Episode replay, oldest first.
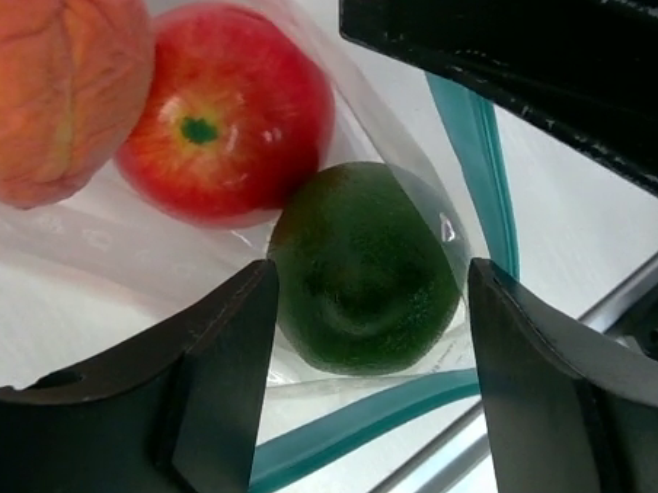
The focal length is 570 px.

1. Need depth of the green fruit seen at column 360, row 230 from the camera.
It's about 15.3 centimeters away.
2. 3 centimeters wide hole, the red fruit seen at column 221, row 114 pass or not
nope
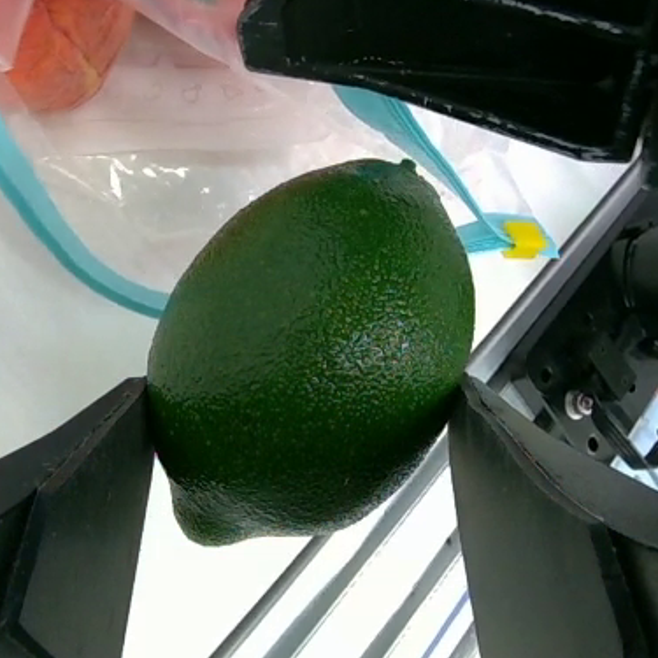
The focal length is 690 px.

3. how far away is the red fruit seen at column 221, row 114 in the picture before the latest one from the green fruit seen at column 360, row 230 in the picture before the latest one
5.7 centimeters or so.
